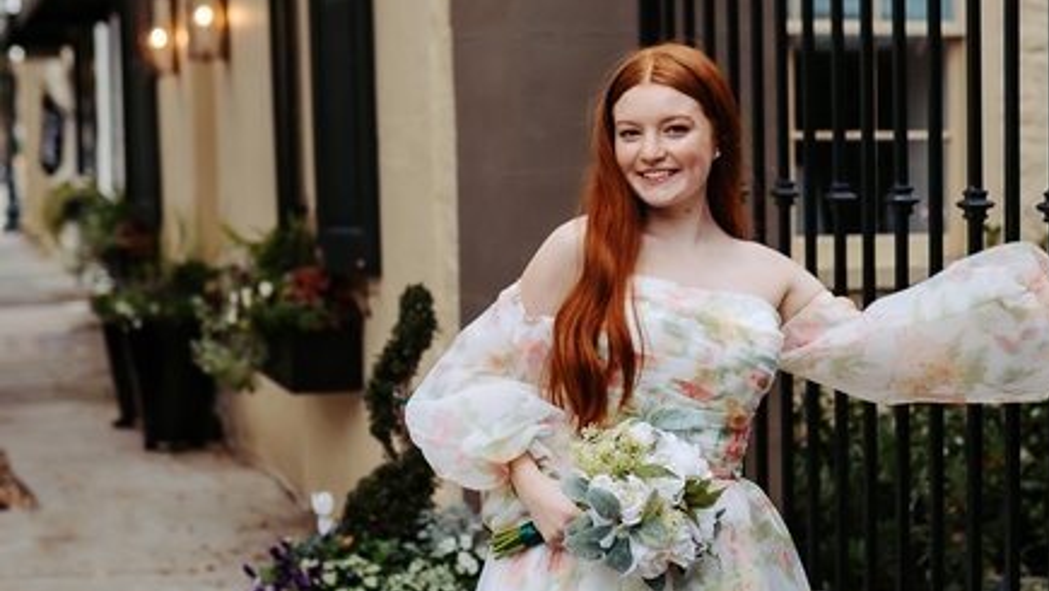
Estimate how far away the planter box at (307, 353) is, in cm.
774.2
